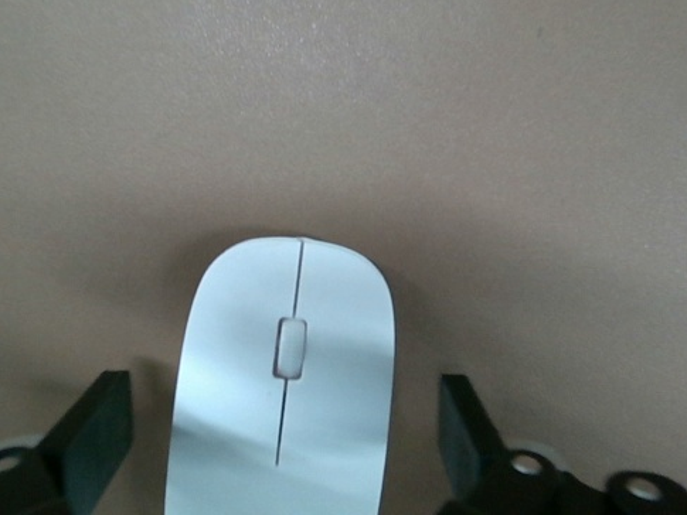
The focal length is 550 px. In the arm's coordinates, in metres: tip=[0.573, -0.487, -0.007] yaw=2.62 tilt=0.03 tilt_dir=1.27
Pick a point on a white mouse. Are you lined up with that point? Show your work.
White mouse: pixel (284, 389)
Spot straight below the gripper: (285, 388)
Gap right in the picture ≈ 0.001 m
Gap up in the picture ≈ 0.011 m
Picture right, in the arm's axes = (cos(yaw), sin(yaw)) = (cos(2.62), sin(2.62)) = (-0.867, 0.498)
Picture up, in the arm's axes = (-sin(yaw), cos(yaw)) = (-0.498, -0.867)
Move = gap right · picture right + gap up · picture up = 0.001 · (-0.867, 0.498) + 0.011 · (-0.498, -0.867) = (-0.006, -0.009) m
Goal = tip + move = (0.573, -0.487) + (-0.006, -0.009) = (0.567, -0.496) m
Length of the move = √((-0.006)² + (-0.009)²) = 0.011 m
Lined up (within 0.02 m)? 0.011 < 0.02, so yes
